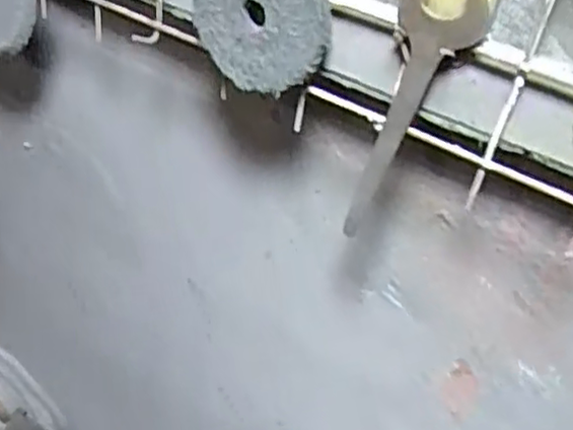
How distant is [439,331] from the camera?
1.694 feet

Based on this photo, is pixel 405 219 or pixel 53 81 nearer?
pixel 405 219

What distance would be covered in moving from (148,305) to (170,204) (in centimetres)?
14.3

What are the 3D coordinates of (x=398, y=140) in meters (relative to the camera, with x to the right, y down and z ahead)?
(0.061, -0.041, 0.391)

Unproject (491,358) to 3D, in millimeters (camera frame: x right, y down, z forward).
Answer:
(143, 101, 500)

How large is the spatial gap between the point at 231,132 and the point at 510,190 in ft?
0.699

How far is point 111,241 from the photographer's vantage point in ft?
2.334

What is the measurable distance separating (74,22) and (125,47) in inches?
2.24

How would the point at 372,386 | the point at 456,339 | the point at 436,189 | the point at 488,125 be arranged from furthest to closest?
the point at 372,386 → the point at 456,339 → the point at 436,189 → the point at 488,125

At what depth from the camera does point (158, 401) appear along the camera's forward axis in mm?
752

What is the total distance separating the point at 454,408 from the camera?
544 millimetres

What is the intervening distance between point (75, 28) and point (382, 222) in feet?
1.007

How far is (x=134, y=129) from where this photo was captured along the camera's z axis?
616 mm

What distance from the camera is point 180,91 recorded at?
1.816 ft

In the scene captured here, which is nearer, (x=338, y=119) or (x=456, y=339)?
(x=338, y=119)

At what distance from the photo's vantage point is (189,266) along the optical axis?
0.648 metres

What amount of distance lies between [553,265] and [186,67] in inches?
11.50

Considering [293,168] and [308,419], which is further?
[308,419]

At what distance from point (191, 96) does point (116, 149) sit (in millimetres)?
125

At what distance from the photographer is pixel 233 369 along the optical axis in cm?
67.9

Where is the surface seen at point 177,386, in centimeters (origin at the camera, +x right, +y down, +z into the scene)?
(-11.6, 18.3, 73.1)

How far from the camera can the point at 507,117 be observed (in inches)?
14.09

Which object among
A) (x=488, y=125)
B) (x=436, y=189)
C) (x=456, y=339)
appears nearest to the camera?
(x=488, y=125)
